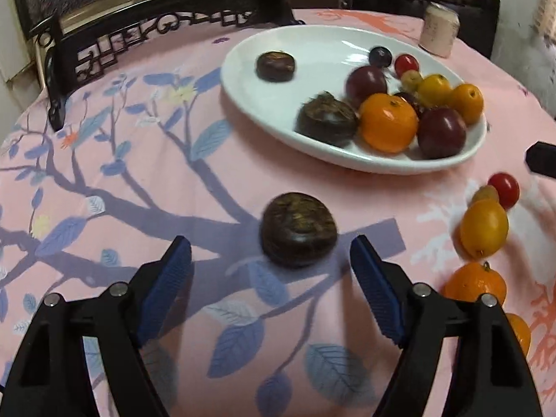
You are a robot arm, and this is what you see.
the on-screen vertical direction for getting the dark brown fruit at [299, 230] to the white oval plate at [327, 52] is up
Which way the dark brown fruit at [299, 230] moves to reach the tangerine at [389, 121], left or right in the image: right.
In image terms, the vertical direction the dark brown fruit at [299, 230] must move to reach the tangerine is up.
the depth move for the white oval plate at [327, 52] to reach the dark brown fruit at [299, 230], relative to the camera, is closer
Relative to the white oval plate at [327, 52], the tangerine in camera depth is closer.
